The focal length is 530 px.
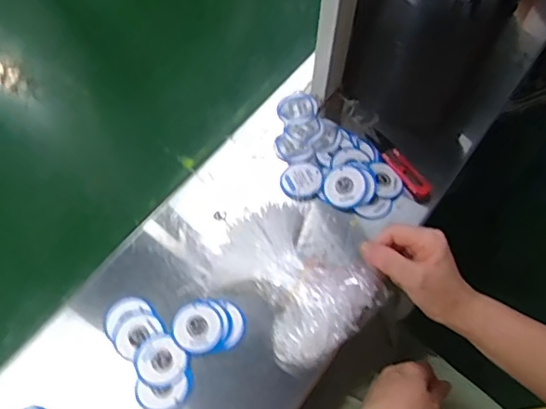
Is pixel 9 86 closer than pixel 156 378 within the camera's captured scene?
No

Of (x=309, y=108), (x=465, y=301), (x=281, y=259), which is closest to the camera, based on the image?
(x=465, y=301)

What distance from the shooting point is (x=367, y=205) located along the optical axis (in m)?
0.564

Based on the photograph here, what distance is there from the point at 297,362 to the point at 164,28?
50.9cm

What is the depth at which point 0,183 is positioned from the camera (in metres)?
0.639

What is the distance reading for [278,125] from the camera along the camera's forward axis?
0.624 m

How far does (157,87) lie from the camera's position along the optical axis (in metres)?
0.674

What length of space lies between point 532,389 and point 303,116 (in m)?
0.367

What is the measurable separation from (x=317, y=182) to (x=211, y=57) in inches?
9.95

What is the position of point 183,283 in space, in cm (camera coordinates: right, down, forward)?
(-8.9, 7.9, 52.3)

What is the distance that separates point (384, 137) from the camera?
0.617 metres

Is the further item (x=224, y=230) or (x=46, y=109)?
(x=46, y=109)

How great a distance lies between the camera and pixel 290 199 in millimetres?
569

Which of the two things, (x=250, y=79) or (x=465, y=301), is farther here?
(x=250, y=79)

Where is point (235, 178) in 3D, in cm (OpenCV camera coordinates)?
(-4.1, -2.9, 58.7)

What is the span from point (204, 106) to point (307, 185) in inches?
7.12

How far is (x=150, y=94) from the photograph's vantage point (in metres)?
0.667

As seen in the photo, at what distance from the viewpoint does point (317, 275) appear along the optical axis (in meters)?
0.496

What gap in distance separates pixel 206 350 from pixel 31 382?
0.530 ft

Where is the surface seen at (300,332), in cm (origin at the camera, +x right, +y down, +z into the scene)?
(2.5, 11.5, 47.4)

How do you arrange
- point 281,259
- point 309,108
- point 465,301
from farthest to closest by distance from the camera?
point 309,108 → point 281,259 → point 465,301

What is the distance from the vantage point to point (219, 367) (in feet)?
1.581

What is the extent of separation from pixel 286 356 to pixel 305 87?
331 millimetres
